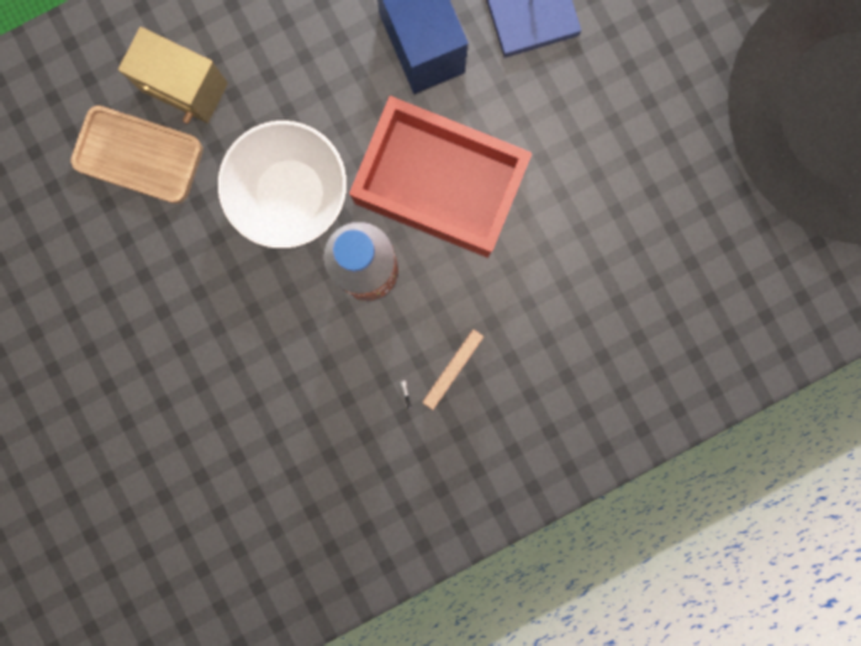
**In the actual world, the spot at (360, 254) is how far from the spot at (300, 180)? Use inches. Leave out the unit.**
7

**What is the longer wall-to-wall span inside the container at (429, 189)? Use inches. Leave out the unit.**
5

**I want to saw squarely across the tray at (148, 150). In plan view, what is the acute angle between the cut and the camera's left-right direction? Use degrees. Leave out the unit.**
70

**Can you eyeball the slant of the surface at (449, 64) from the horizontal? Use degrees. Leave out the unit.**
90

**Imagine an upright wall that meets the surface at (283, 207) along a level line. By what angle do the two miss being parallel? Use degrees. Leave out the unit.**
90

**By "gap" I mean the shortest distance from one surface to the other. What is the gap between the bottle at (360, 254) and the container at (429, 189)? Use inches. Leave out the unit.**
1

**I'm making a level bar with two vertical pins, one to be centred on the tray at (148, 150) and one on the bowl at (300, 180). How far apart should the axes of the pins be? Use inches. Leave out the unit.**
6

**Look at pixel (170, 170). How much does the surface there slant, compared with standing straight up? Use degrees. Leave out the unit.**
90

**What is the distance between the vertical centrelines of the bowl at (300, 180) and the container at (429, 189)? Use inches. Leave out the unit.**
5

